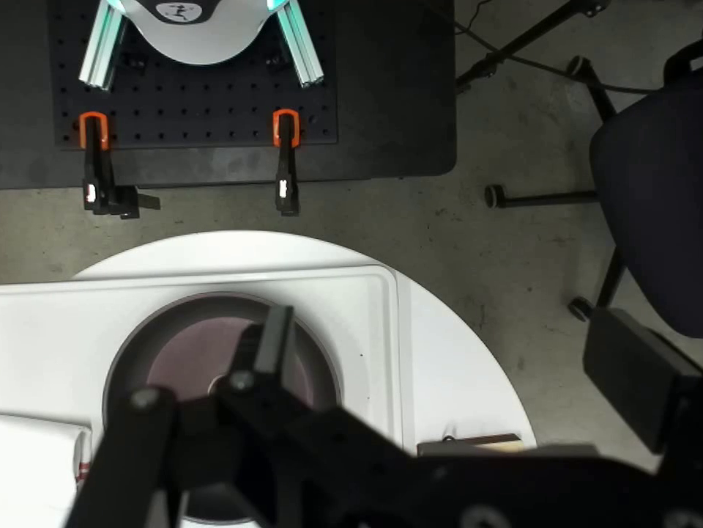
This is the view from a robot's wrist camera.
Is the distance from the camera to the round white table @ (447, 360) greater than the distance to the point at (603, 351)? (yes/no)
yes

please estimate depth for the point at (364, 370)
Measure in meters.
0.762

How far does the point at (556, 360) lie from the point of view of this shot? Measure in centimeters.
152.9

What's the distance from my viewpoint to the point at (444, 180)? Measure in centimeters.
148.1

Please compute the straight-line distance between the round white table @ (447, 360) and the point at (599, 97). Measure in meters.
0.999

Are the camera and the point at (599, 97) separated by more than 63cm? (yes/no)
yes

